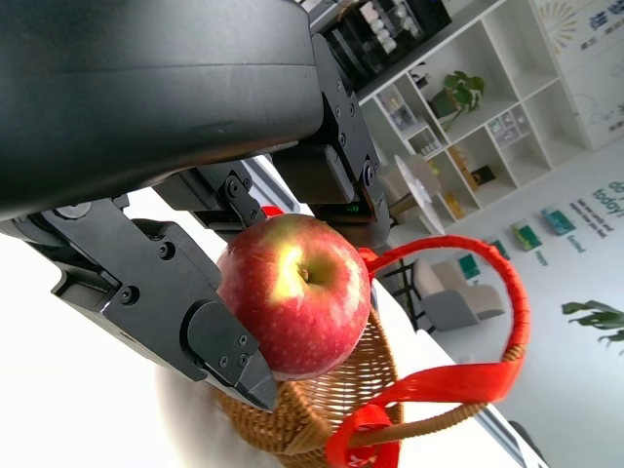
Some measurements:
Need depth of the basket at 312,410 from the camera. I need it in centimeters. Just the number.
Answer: 22.0
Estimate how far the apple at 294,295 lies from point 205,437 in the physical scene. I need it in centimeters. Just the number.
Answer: 19.6
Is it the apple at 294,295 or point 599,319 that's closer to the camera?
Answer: apple at 294,295
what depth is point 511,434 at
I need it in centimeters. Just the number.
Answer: 92.1
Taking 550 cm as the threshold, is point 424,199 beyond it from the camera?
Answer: No
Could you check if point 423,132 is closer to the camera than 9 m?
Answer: Yes
